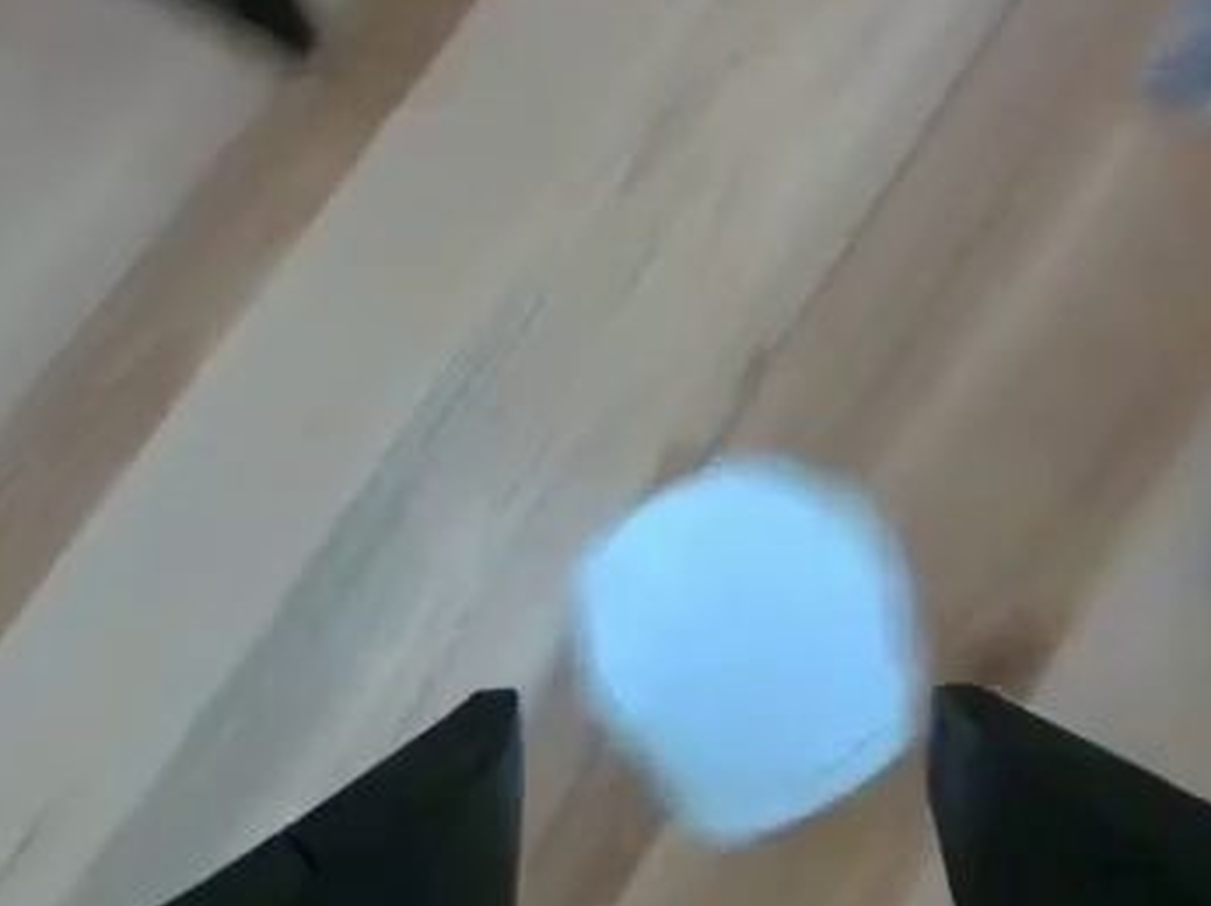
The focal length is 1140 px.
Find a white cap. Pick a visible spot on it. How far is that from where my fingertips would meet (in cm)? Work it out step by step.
Where the fingertips would meet: pixel (725, 742), depth ≈ 11.0 cm
White cap: pixel (754, 659), depth ≈ 13.8 cm
Ahead = object depth - fingertip depth = 13.8 - 11.0 = 2.8 cm
Right of the fingertips ≈ 0.6 cm
Down from the fingertips ≈ -0.5 cm
Straight-line distance = √(ahead² + right² + down²) = √(2.8² + 0.6² + (-0.5)²) = 2.9 cm
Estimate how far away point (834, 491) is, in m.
0.228
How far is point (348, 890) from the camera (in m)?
0.066
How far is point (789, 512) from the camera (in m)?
0.140
